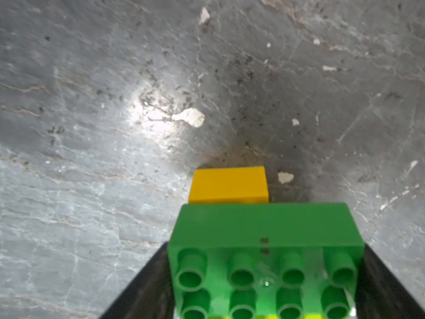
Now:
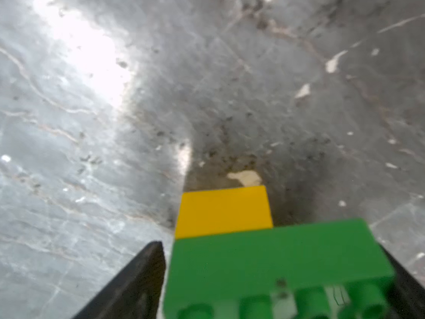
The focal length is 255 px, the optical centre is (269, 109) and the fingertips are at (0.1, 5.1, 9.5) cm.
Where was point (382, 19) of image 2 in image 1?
out of view
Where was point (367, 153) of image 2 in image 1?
[297, 61]
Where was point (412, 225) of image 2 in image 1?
[385, 130]
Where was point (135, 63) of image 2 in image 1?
[55, 34]
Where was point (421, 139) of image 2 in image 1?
[348, 30]
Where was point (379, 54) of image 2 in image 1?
out of view
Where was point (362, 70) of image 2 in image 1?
out of view
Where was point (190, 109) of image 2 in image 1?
[114, 63]
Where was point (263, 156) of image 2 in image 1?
[195, 90]
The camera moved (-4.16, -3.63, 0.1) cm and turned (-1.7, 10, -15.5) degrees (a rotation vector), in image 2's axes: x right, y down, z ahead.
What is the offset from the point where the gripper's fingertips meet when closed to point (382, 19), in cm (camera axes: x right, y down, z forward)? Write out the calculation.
Same point in image 1: out of view, so can't triangulate
Depth ≈ 8.1 cm
Right of the camera ≈ 3.6 cm
Down from the camera ≈ -2.6 cm
From the fingertips = (right, down, depth) − fingertips = (3.6, -2.6, 8.1) − (0.1, 5.1, 9.5) = (3.5, -7.7, -1.4) cm
If I closed now, would that point be between the fingertips? no
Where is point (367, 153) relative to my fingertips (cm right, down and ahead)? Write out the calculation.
Same point in image 1: (297, 61)
Lens distortion: small
With the camera's turn undone = (297, 61) rotated by (1.7, -10, 15.5) degrees = (266, 57)
Shift in x = 266 − 367 = -101 px
Pixels from centre = 266 − 269 = -3 px
Depth = (focal length × move right − pixels from centre × move ahead) / shift = (255 × (-4.16) − (-3) × 0.1) / (-101) = (-1060.8 − (-0.3)) / (-101) = -1060.5 / (-101) = 10.5 cm
Right of the camera = (x − centre x) × depth / focal length = (367 − 269) × 10.5 / 255 = 4.0 cm
Down from the camera = (y − centre y) × depth / focal length = (153 − 109) × 10.5 / 255 = 1.8 cm
From the fingertips = (right, down, depth) − fingertips = (4.0, 1.8, 10.5) − (0.1, 5.1, 9.5) = (3.9, -3.3, 1.0) cm
If I closed now, would that point be between the fingertips? no
